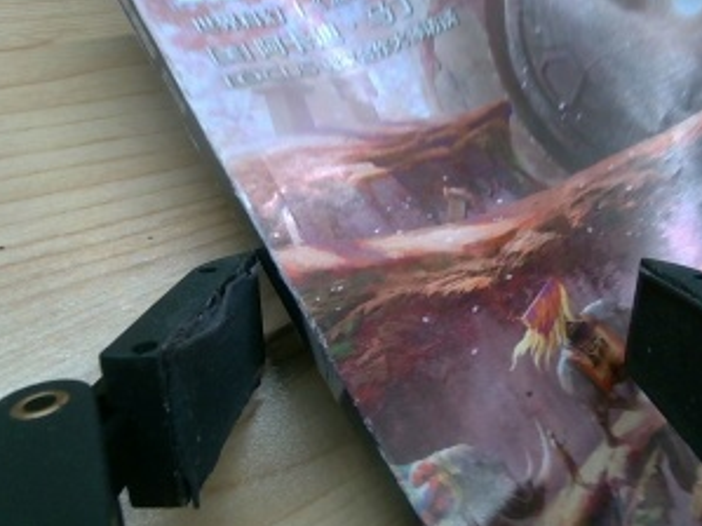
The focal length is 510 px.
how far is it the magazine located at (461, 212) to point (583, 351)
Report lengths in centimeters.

About 3.7 cm.

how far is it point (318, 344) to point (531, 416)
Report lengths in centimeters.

About 4.0 cm.

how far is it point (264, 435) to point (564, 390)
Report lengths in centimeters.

About 5.7 cm.

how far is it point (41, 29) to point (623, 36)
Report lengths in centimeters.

About 16.1 cm.

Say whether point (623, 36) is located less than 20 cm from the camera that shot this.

Yes.

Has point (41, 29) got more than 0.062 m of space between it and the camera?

Yes.

